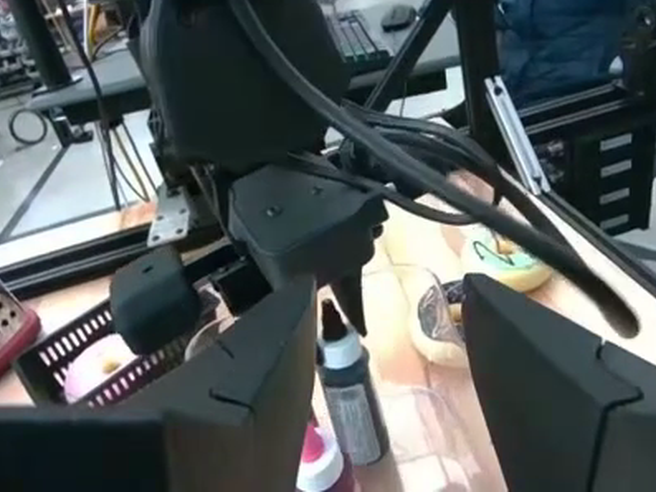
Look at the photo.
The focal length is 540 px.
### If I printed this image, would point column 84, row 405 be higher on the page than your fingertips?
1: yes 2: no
2

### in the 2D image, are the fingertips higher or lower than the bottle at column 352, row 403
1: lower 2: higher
2

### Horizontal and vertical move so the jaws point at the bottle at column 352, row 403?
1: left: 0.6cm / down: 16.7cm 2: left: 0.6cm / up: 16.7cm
1

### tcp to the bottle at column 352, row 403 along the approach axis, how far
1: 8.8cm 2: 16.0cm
2

